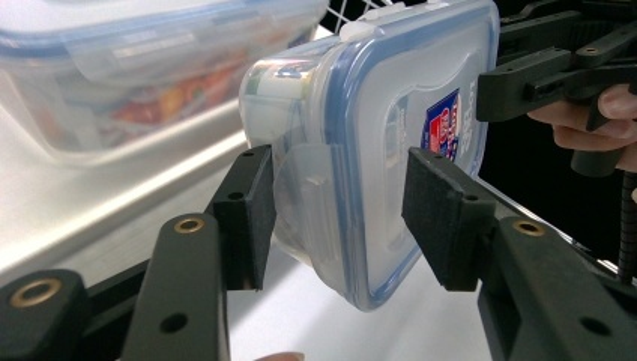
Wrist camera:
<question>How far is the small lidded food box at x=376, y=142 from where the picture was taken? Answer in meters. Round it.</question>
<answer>about 0.11 meters</answer>
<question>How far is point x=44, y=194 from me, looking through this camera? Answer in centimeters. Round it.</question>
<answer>about 34 centimeters</answer>
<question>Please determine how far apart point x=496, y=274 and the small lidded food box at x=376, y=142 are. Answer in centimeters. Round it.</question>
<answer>about 5 centimeters</answer>
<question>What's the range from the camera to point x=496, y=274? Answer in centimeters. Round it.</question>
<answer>about 7 centimeters</answer>
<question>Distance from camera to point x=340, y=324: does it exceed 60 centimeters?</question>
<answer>no</answer>
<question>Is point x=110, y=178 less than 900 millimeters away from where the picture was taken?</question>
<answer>yes</answer>
